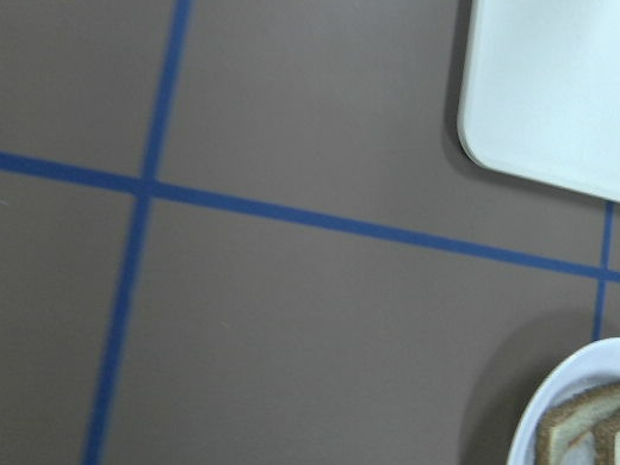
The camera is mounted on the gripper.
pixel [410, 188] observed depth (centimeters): 40
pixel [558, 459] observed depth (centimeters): 43
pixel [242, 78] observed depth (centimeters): 35
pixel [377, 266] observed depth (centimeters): 39
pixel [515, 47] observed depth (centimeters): 45
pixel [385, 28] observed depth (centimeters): 40
